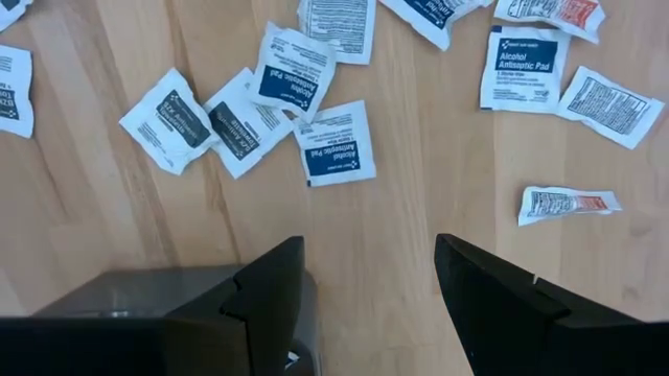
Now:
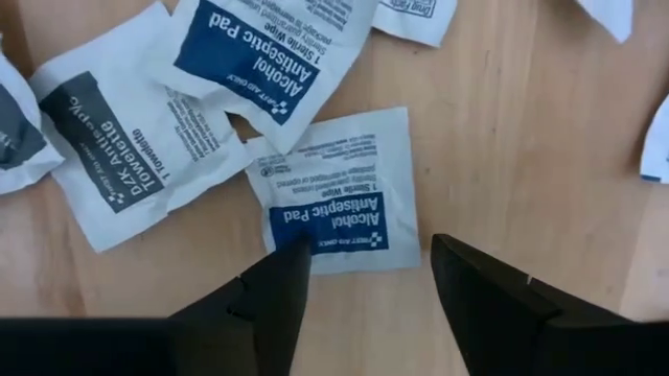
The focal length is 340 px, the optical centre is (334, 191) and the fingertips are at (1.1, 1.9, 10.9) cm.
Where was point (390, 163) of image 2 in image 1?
[358, 127]
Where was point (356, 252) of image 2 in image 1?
[345, 171]
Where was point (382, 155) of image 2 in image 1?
[354, 123]
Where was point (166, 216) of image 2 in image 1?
[261, 158]
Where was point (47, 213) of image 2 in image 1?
[209, 166]
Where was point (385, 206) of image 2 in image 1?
[357, 147]
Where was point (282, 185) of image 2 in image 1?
[310, 138]
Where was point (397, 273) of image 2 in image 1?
[366, 180]
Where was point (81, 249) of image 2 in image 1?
[225, 180]
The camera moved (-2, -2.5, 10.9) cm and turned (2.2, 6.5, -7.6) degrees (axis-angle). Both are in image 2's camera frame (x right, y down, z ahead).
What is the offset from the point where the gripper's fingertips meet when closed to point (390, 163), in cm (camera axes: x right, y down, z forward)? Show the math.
Same point in image 1: (358, 127)
Lens distortion: small
With the camera's turn undone = (358, 127) rotated by (-2.2, -6.5, 7.6) degrees = (327, 142)
Shift in x = 327 − 390 = -63 px
Pixels from centre = 327 − 334 = -7 px
Depth = (focal length × move right − pixels from centre × move ahead) ÷ shift = (340 × (-2) − (-7) × 10.9) ÷ (-63) = (-680 − (-76.3)) ÷ (-63) = -603.7 ÷ (-63) = 9.6 cm
Right of the camera = (x − centre x) × depth ÷ focal length = (390 − 334) × 9.6 ÷ 340 = 1.6 cm
Down from the camera = (y − centre y) × depth ÷ focal length = (163 − 191) × 9.6 ÷ 340 = -0.8 cm
Offset = (right, down, depth) − fingertips = (1.6, -0.8, 9.6) − (1.1, 1.9, 10.9) = (0.5, -2.7, -1.3) cm
If I closed now, would that point be between the fingertips? no
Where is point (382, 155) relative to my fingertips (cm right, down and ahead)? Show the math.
Same point in image 1: (354, 123)
Lens distortion: small
With the camera's turn undone = (354, 123) rotated by (-2.2, -6.5, 7.6) degrees = (323, 137)
Shift in x = 323 − 382 = -59 px
Pixels from centre = 323 − 334 = -11 px
Depth = (focal length × move right − pixels from centre × move ahead) ÷ shift = (340 × (-2) − (-11) × 10.9) ÷ (-59) = (-680 − (-119.9)) ÷ (-59) = -560.1 ÷ (-59) = 9.5 cm
Right of the camera = (x − centre x) × depth ÷ focal length = (382 − 334) × 9.5 ÷ 340 = 1.3 cm
Down from the camera = (y − centre y) × depth ÷ focal length = (155 − 191) × 9.5 ÷ 340 = -1.0 cm
Offset = (right, down, depth) − fingertips = (1.3, -1.0, 9.5) − (1.1, 1.9, 10.9) = (0.2, -2.9, -1.4) cm
If I closed now, would that point be between the fingertips? no
